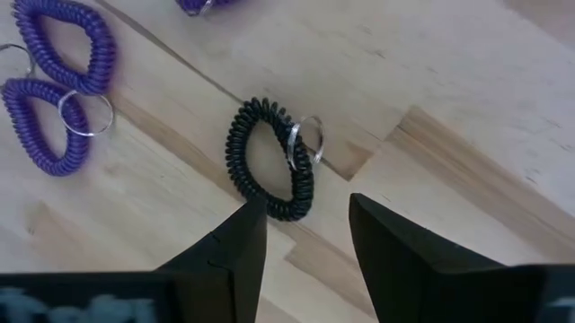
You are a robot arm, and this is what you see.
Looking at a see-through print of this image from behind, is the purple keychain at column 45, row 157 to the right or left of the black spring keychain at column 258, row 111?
right
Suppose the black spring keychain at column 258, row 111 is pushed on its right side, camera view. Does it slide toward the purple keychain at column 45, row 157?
yes
